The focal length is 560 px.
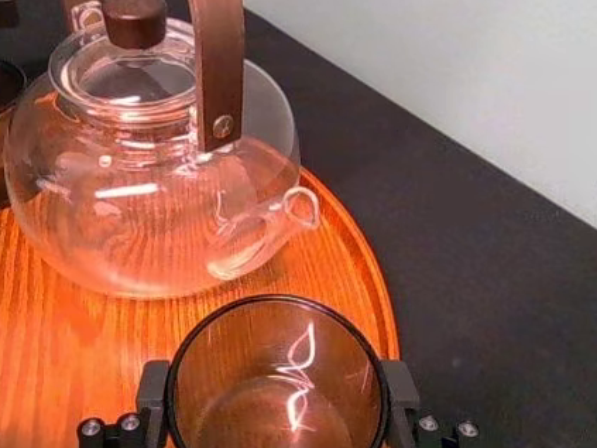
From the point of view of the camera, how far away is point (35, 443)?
211mm

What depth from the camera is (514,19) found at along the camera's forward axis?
0.33m

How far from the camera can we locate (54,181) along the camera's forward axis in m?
0.23

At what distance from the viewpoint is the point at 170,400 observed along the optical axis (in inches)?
6.41

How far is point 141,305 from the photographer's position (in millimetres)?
262

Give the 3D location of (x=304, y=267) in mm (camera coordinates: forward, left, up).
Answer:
(288, -2, -22)

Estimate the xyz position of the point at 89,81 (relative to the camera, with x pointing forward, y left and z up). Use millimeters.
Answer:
(232, 90, 62)

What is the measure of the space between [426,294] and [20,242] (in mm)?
214

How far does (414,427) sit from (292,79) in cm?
32.6

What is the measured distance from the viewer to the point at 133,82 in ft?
0.75

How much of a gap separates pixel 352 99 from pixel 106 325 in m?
0.25

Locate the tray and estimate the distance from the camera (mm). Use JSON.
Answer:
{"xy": [55, 317], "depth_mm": 253}

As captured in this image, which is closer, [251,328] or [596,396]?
[251,328]

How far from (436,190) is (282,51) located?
0.20m

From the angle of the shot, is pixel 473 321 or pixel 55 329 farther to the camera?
pixel 473 321

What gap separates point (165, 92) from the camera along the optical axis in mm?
228

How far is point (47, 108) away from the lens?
238 millimetres

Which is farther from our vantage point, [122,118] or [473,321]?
[473,321]
